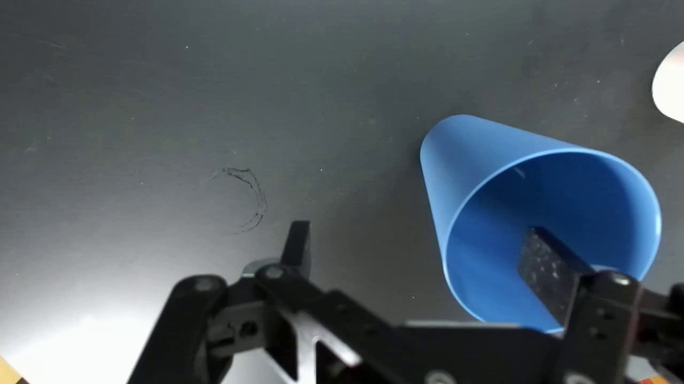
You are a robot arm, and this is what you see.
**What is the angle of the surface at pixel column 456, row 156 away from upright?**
7 deg

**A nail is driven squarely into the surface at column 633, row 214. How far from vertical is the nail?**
82 deg

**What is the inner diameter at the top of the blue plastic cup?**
3.3 in

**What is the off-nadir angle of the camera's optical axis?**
22 deg

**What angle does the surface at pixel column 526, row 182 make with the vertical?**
0 deg

